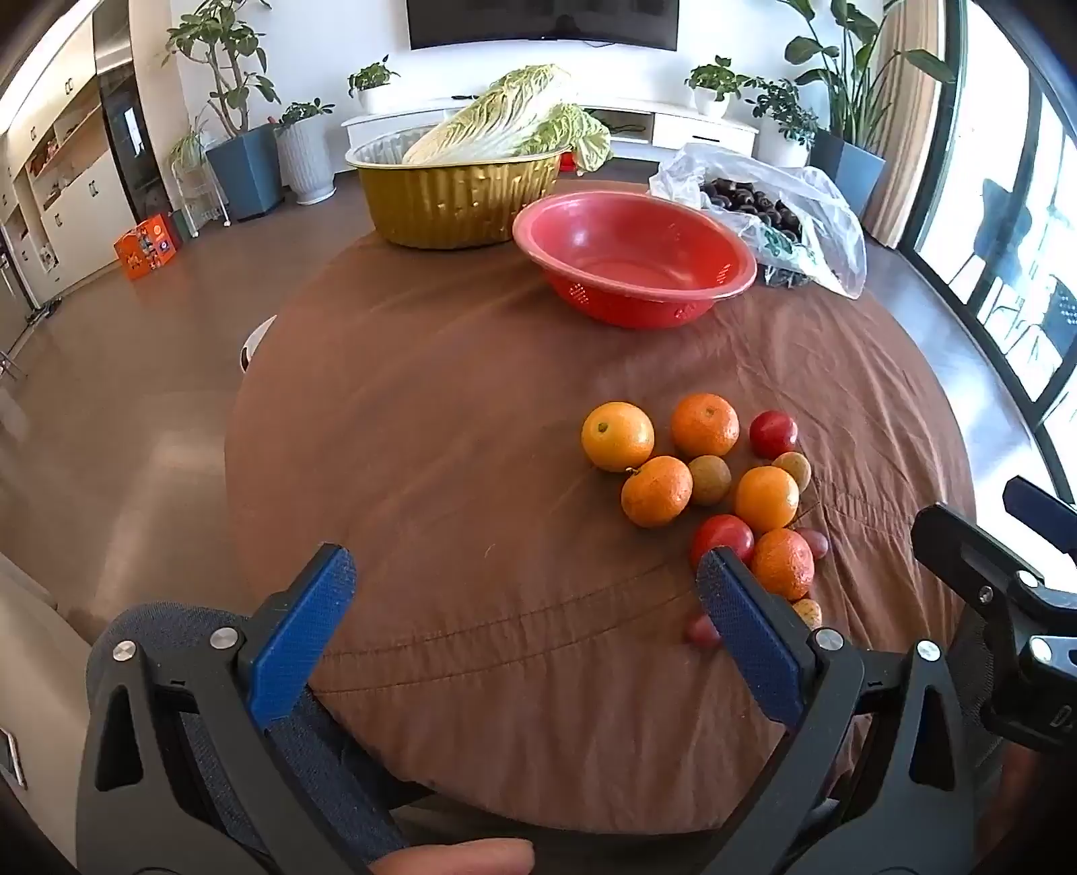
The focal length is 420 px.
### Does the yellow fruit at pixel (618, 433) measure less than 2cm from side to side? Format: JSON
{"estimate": false}

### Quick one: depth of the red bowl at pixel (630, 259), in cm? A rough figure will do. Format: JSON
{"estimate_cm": 37}

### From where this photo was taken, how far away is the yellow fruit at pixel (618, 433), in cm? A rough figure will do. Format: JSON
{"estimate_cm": 20}

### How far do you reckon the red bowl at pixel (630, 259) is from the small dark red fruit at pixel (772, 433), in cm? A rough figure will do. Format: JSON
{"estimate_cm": 23}

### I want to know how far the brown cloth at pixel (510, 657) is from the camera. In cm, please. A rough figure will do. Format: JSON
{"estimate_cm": 16}

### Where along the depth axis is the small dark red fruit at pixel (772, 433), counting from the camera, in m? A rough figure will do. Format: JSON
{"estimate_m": 0.22}

